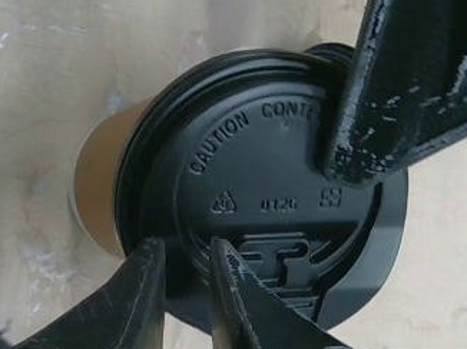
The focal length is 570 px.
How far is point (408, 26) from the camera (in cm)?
12.6
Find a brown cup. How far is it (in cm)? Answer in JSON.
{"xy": [102, 152], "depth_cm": 21.6}
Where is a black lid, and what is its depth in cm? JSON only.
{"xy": [219, 160], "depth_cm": 15.3}
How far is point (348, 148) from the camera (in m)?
0.14
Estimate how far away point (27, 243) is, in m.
0.22
